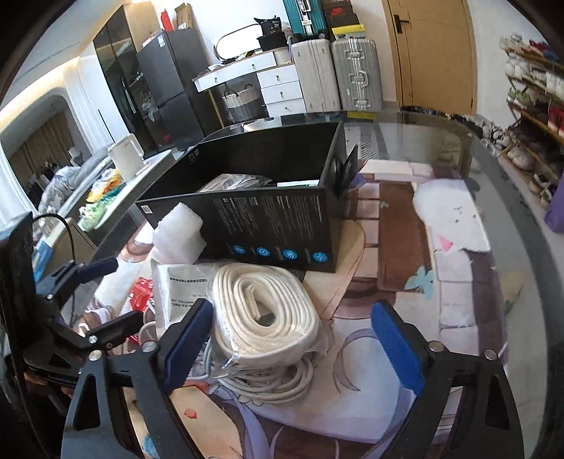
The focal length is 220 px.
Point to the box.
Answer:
(275,219)

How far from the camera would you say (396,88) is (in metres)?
1.544

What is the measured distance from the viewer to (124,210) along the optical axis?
0.721 meters

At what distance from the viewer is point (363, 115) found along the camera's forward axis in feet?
1.377

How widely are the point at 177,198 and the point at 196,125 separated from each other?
2.299 metres

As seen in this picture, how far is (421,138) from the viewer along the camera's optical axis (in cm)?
30.4

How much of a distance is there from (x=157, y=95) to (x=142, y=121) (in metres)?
0.560

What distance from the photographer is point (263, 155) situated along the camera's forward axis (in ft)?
0.741

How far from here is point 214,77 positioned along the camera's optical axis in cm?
144.9

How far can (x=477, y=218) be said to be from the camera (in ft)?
0.521

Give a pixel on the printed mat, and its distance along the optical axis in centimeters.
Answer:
(388, 268), 15.1 centimeters

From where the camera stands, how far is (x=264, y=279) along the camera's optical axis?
5.35 inches

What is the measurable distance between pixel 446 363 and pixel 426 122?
0.503m

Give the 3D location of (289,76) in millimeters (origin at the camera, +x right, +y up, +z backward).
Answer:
(-24, 1381, -1387)

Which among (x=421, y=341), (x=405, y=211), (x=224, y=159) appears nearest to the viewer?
(x=421, y=341)

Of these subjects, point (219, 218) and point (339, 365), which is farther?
point (219, 218)

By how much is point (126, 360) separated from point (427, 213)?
23.9 cm

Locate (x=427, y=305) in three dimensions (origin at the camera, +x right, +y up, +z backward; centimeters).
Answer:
(9.3, -4.2, -12.5)
